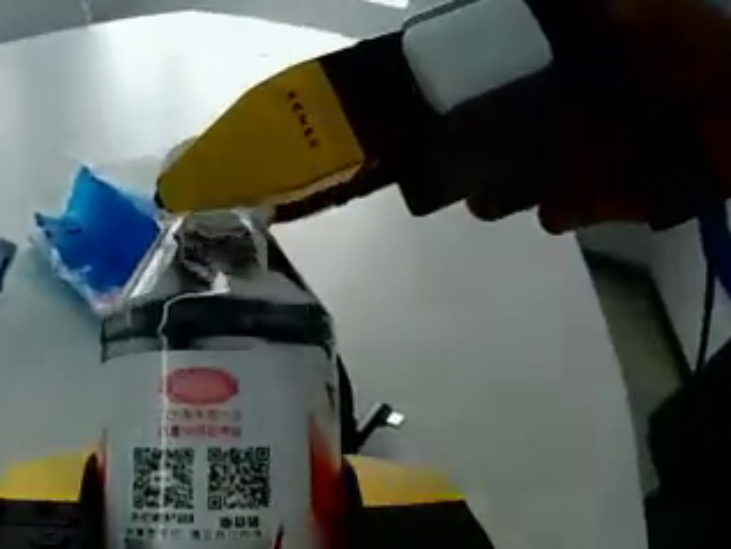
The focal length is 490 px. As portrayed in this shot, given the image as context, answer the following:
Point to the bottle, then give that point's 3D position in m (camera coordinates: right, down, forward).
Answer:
(222, 441), at (-0.024, 0.030, 0.080)

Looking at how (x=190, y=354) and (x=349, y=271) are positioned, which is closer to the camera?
(x=190, y=354)

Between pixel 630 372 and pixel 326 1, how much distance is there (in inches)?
73.42

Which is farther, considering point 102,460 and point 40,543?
point 102,460

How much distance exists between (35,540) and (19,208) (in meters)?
0.36

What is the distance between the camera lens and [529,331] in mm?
347

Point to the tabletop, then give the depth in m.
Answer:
[496, 312], 0.356 m

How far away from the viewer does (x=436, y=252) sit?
402mm

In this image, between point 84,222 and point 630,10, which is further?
point 84,222

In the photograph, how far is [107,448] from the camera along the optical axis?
83 mm

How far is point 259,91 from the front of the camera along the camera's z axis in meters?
0.10

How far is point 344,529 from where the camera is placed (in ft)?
0.30

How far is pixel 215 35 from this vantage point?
3.207ft

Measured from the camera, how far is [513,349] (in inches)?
12.85

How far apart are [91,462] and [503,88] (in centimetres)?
12.3

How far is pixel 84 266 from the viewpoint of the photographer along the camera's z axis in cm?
27.9

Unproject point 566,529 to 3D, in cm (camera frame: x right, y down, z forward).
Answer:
(11.4, 13.4, 22.2)

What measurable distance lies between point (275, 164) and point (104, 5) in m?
2.66

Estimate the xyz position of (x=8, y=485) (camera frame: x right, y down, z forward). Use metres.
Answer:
(-0.069, 0.046, 0.074)
